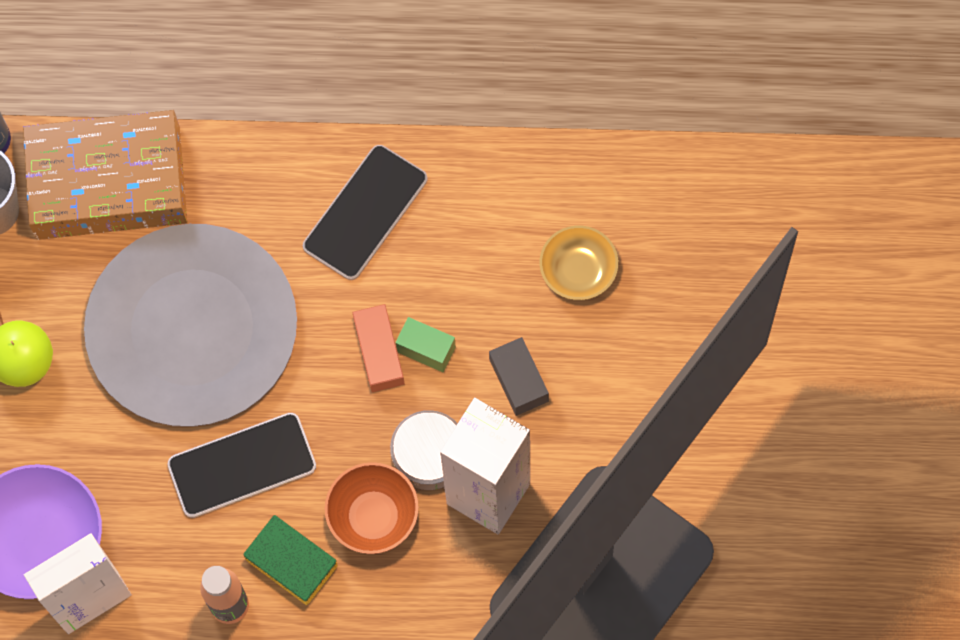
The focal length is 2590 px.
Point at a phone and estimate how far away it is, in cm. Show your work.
Pixel: (365, 212)
Edges: (326, 265), (403, 159)
Size in the image = √((403 - 326)² + (265 - 159)²) = 131 px
Real size ≈ 15.6 cm
Distance from the camera = focal length · real size / size in the image = 2590 · 15.6 / 131 = 308.4 cm
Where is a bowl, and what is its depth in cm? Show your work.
Pixel: (371, 507)
Edges: (325, 508), (417, 508)
Size in the image = 417 - 325 = 92 px
Real size ≈ 10.2 cm
Distance from the camera = focal length · real size / size in the image = 2590 · 10.2 / 92 = 287.2 cm
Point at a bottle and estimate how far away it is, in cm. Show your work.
Pixel: (224, 595)
Edges: (206, 603), (241, 585)
Size in the image = √((241 - 206)² + (603 - 585)²) = 39 px
Real size ≈ 4.2 cm
Distance from the camera = focal length · real size / size in the image = 2590 · 4.2 / 39 = 278.9 cm
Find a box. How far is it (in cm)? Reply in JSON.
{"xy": [486, 465], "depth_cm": 267.1}
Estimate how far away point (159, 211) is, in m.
2.952
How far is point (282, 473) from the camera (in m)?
2.894
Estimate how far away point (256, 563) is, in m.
2.845
